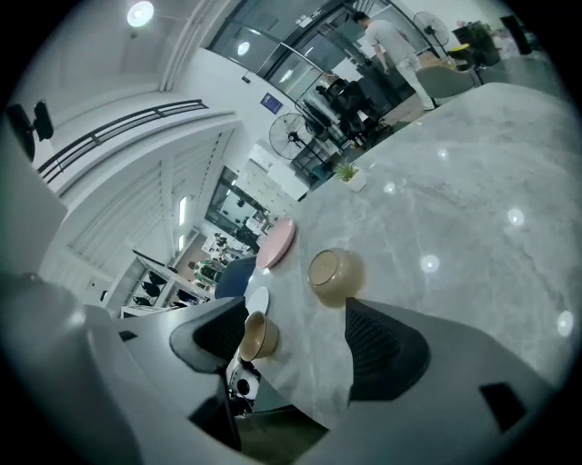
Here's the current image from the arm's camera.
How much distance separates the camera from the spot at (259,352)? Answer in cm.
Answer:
22 centimeters
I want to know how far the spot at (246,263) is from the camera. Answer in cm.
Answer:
88 centimeters
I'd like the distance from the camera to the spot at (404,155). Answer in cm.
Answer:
26 centimeters
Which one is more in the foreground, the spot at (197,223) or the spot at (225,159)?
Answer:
The spot at (225,159)
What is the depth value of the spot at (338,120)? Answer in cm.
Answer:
212 centimeters
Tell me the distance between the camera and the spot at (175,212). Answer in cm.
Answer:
308 centimeters
